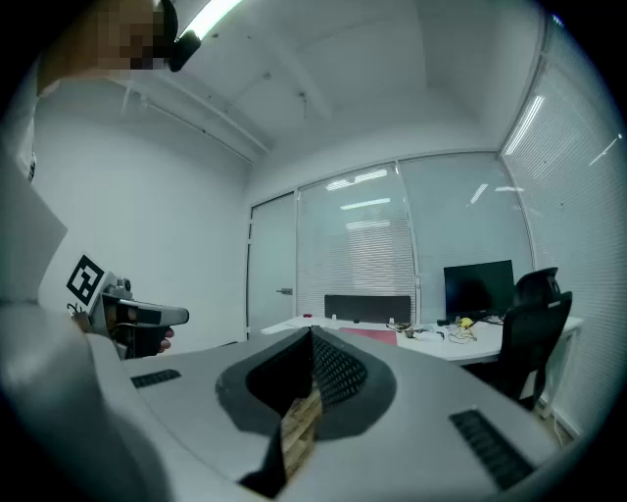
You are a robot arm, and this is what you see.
Prompt: In this picture, how far from the camera is the surface at (401, 312) in cm? Round it.
Response: 107 centimetres

Prompt: Tell me the distance from the camera to the surface at (434, 302). Use cm. Round it.
Response: 99 centimetres

Prompt: depth of the surface at (289, 141)
Use cm. Round it.
Response: 205 centimetres

Prompt: Between the surface at (249, 190) and the surface at (361, 263), which is nearer the lens?
Response: the surface at (361, 263)

Prompt: distance from the surface at (249, 190) to the surface at (224, 265) in cm? Round it.
Response: 131 centimetres

